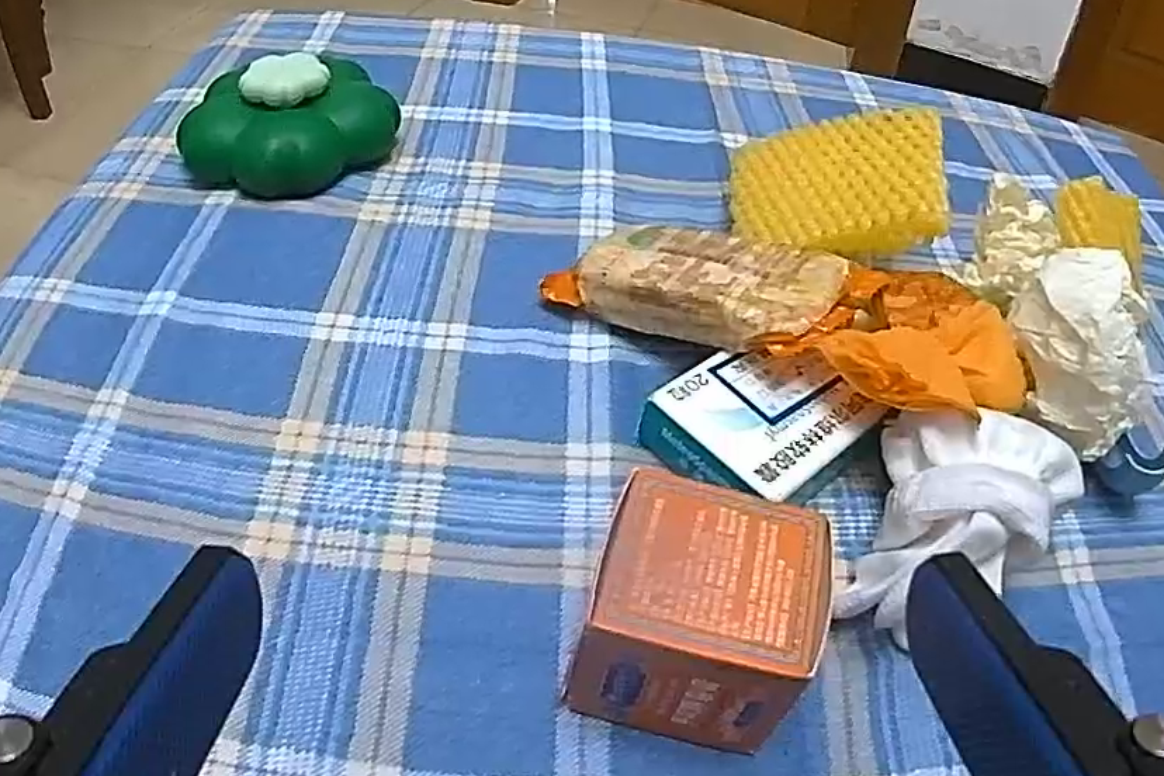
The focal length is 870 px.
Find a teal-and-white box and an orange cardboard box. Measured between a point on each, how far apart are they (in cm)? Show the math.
Teal-and-white box: pixel (758, 426), depth ≈ 24.2 cm
Orange cardboard box: pixel (705, 634), depth ≈ 16.4 cm
Gap in the image plane ≈ 4.1 cm
Depth gap = 24.2 - 16.4 = 7.8 cm
Distance = √(gap in the image plane² + depth gap²) = √(4.1² + 7.8²) = 8.8 cm
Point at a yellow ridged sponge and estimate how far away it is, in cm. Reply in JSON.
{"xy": [861, 184], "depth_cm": 28.5}
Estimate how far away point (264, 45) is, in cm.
44.0
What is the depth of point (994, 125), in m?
0.460
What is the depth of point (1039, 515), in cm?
20.0
